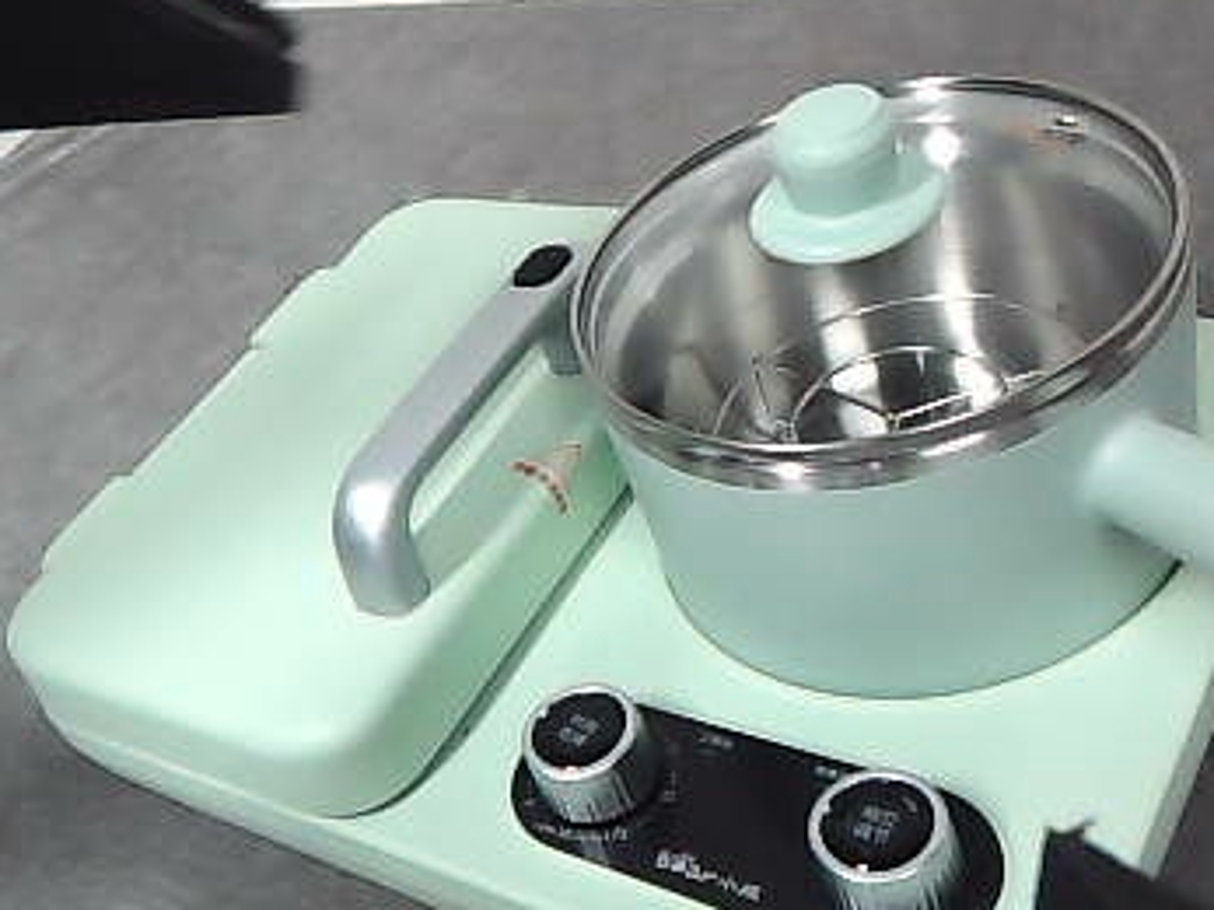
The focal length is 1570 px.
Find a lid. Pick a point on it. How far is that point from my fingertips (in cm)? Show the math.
Where the fingertips would meet: at (509, 891), depth ≈ 12.3 cm
Lid: at (883, 274), depth ≈ 40.8 cm
Ahead = object depth - fingertip depth = 40.8 - 12.3 = 28.5 cm
Right of the fingertips ≈ 9.9 cm
Down from the fingertips ≈ -9.1 cm
Straight-line distance = √(ahead² + right² + down²) = √(28.5² + 9.9² + (-9.1)²) = 31.5 cm
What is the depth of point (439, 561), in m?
0.462
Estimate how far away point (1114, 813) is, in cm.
37.5
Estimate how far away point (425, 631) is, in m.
0.455
